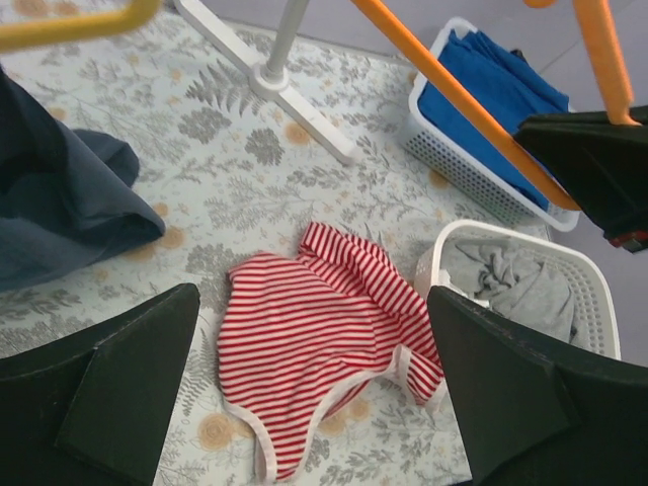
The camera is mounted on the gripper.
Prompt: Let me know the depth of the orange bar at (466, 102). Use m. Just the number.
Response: 0.244

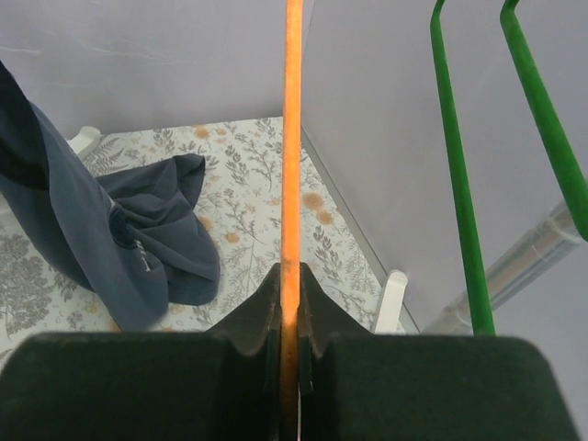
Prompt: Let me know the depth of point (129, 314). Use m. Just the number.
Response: 0.397

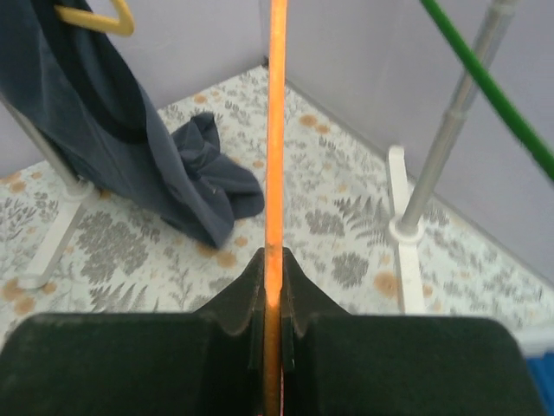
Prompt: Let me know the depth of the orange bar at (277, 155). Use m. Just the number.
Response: 0.102

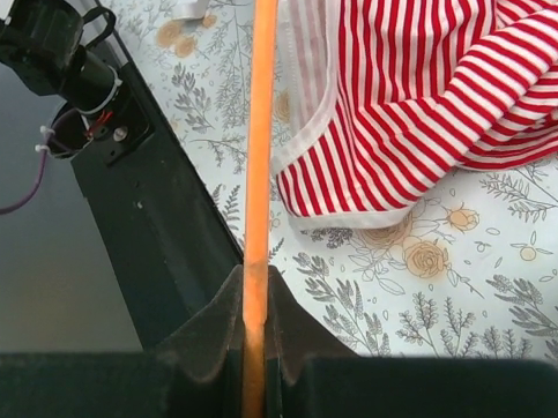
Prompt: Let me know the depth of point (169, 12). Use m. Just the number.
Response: 0.552

